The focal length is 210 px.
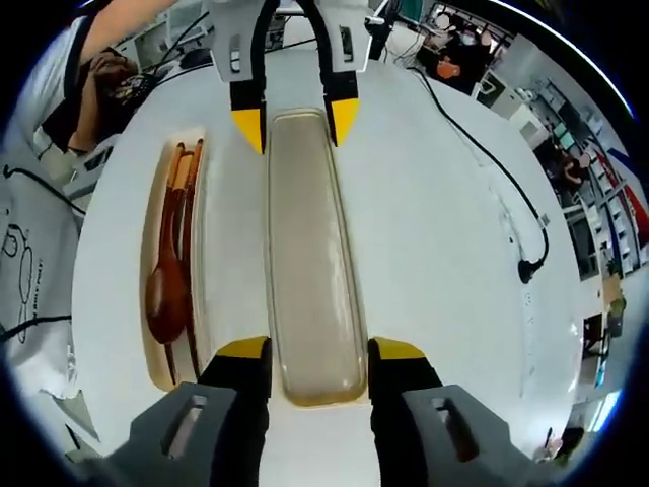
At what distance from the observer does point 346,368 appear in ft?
0.362

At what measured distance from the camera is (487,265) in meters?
0.203

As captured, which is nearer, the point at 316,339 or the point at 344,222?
the point at 316,339

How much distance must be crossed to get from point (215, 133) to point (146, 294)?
0.188 metres

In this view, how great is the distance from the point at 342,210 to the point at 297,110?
124mm

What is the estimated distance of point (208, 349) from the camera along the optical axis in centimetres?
13.1

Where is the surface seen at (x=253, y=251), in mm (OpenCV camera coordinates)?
(-55, 6, 165)

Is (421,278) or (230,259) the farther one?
(421,278)

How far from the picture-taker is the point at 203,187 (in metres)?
0.177

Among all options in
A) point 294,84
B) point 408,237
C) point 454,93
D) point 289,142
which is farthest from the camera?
point 454,93

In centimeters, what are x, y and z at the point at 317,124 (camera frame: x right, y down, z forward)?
(-0.4, -11.1, 17.9)

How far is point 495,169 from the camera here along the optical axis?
0.949 ft

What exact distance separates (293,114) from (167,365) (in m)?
0.252

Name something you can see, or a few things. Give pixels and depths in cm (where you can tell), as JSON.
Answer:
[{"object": "cutlery case lid", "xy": [314, 255], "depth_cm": 13.5}, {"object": "cable", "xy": [518, 188]}, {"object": "spoon", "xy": [165, 283], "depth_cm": 12.1}, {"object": "cutlery case tray", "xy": [154, 335], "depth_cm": 10.3}]

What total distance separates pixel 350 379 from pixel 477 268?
19.3 cm

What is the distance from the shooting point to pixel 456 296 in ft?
0.595

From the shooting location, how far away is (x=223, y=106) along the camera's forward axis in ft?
0.736

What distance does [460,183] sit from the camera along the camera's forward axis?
244 mm
